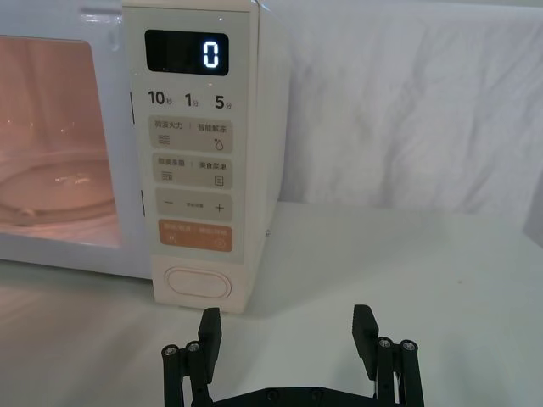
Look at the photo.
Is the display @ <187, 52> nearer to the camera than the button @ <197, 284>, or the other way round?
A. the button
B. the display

B

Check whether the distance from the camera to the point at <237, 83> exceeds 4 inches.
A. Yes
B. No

A

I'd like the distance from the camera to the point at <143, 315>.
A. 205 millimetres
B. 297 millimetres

B

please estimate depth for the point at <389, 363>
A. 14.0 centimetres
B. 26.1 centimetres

A

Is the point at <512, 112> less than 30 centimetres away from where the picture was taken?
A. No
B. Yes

A

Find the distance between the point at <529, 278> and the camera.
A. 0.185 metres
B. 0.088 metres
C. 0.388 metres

C

